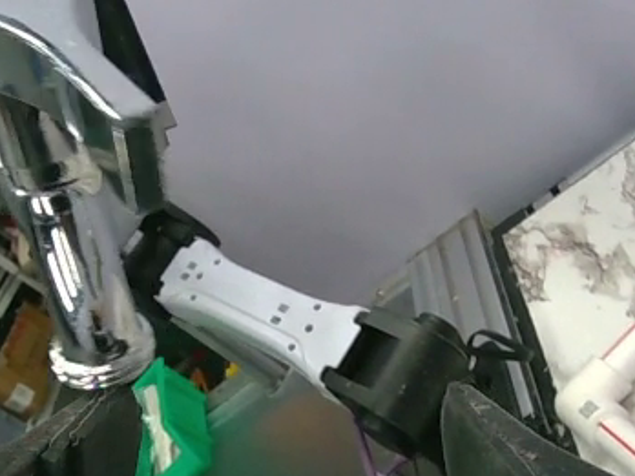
[request] depth of the faucet at pixel 39,137
[inches]
[reply] 4.8
[request] depth of the surface at 83,436
[inches]
[reply] 4.3
[request] depth of the surface at 303,126
[inches]
[reply] 27.8
